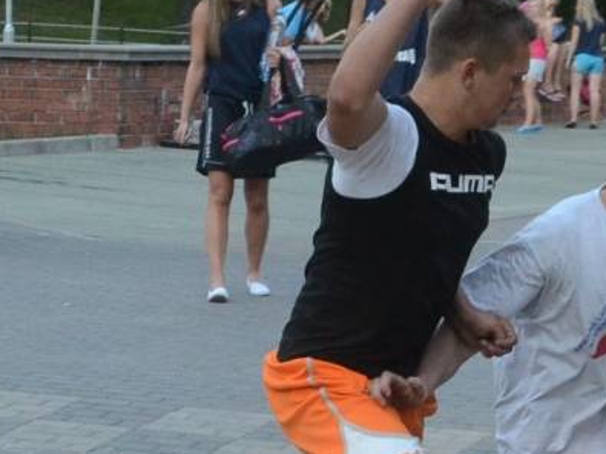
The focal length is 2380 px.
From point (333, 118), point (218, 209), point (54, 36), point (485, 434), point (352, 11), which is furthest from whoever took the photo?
point (54, 36)

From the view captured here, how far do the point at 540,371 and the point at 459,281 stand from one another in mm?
276

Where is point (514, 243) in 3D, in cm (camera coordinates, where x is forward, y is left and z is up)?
(492, -44, -3)

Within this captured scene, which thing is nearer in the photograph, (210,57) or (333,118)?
(333,118)

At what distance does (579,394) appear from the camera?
499 cm

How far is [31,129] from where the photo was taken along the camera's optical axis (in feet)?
76.7

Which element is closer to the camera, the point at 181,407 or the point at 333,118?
the point at 333,118

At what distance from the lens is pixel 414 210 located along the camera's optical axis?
4783 mm

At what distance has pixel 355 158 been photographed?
4669mm

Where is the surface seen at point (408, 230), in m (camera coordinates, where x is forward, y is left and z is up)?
(4.79, -0.21, -0.01)

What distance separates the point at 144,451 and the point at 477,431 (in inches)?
52.8

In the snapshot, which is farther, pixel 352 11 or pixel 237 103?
pixel 352 11

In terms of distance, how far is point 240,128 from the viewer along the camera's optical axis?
5.65m

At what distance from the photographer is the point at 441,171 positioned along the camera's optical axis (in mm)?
4775

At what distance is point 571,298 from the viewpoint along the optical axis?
492 centimetres

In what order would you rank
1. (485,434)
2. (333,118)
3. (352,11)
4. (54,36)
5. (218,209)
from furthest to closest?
1. (54,36)
2. (352,11)
3. (218,209)
4. (485,434)
5. (333,118)

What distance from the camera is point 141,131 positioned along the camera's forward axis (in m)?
23.6

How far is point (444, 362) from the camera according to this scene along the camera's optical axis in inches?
193

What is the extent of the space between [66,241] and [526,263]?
1061 centimetres

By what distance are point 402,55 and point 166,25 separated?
48.3 metres

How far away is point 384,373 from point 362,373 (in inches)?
2.8

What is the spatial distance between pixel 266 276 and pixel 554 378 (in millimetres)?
8797

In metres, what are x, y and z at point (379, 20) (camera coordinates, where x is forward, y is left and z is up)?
(4.56, -0.15, 0.39)
